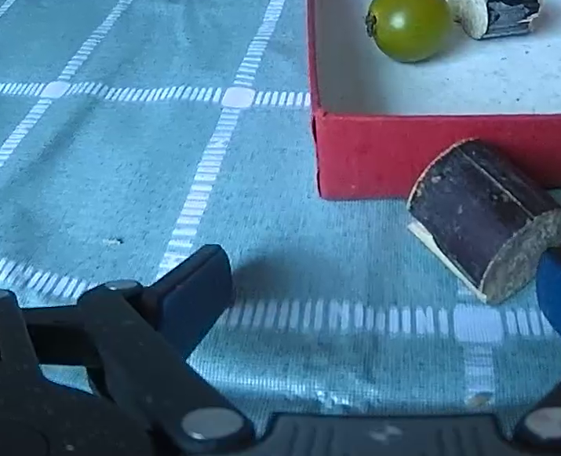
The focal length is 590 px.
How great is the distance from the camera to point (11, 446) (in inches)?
2.34

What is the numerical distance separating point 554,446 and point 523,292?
102mm

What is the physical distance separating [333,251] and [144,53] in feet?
0.500

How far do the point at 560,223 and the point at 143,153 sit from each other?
145mm

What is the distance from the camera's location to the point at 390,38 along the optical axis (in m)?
0.220

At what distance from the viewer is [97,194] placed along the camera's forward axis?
0.199m

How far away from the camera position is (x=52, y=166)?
0.689 feet

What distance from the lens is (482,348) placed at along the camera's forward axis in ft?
0.468

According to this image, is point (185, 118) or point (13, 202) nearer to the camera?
point (13, 202)

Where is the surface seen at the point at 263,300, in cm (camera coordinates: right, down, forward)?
(-0.5, 2.0, 16.1)

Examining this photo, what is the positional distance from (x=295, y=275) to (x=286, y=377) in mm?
33

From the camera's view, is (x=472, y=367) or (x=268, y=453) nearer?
(x=268, y=453)

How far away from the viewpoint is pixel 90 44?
0.907 feet

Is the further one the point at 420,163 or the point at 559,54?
the point at 559,54

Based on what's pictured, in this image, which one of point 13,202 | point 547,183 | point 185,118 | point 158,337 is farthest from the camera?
point 185,118

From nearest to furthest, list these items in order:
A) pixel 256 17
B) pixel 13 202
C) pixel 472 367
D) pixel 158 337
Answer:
pixel 158 337
pixel 472 367
pixel 13 202
pixel 256 17

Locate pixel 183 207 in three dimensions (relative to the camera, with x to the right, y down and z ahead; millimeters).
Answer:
(-32, -6, 192)

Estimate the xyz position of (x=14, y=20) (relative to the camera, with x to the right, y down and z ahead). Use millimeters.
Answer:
(-162, -112, 306)

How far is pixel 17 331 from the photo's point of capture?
87mm

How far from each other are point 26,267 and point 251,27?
16.6cm

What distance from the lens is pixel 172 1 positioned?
302 millimetres

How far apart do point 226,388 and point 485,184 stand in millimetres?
83

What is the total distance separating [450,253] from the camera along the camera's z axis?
0.146 m
